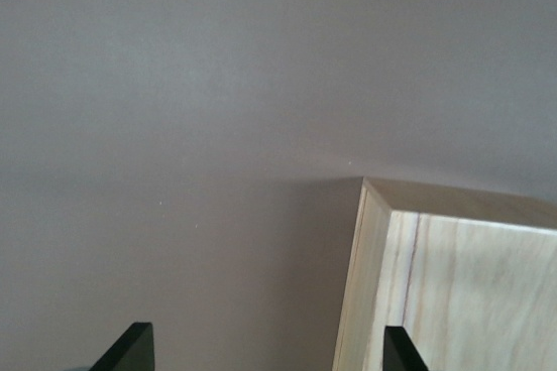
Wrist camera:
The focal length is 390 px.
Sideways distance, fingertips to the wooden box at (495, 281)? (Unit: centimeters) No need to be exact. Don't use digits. right by twenty-two centimetres
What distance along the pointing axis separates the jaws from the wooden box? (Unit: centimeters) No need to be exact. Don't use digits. twenty-three centimetres
